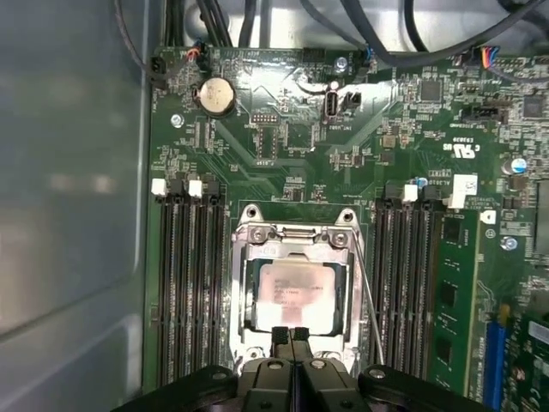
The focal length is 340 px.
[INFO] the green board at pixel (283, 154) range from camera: 19.8 cm
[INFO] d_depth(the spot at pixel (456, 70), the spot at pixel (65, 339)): 5.6 cm
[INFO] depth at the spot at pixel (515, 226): 19.3 cm
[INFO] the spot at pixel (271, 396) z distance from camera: 9.2 cm
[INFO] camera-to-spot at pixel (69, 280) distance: 13.7 cm
